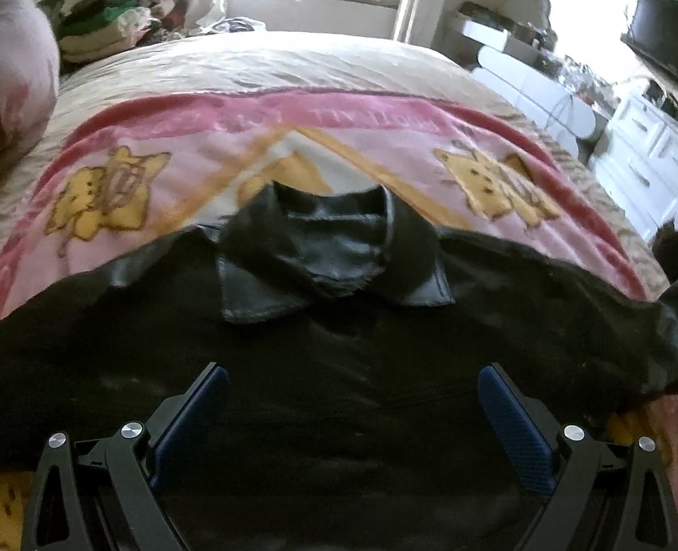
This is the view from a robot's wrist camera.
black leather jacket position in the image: (352,365)
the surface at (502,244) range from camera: 11.3 in
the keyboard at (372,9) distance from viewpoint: no keyboard visible
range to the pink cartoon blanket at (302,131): 16.7 in
